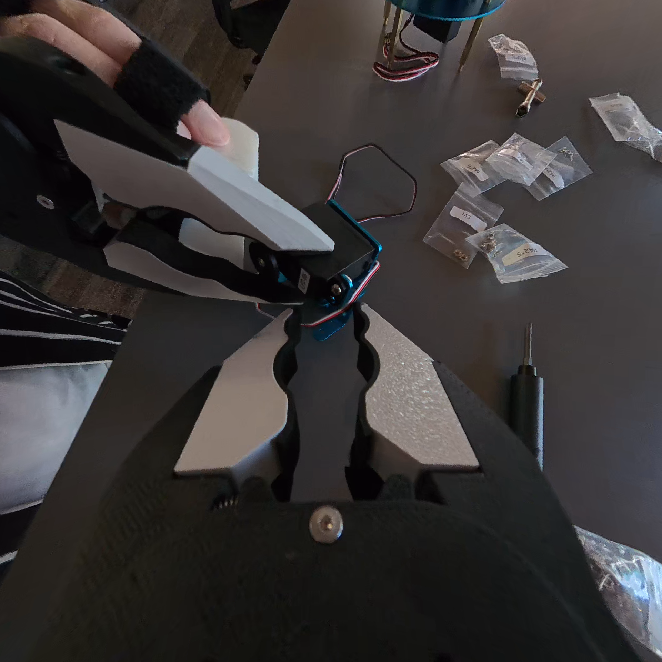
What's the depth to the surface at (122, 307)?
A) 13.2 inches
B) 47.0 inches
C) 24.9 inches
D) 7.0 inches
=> B
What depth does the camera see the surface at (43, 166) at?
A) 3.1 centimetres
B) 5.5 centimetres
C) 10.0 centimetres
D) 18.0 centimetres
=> C
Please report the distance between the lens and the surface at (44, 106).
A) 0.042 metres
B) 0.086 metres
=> B
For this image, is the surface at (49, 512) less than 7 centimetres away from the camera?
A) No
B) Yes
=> A
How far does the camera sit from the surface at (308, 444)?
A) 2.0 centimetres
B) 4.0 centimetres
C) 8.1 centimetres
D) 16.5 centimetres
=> D
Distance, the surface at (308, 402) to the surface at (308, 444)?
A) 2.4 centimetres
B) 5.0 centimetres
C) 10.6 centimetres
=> A
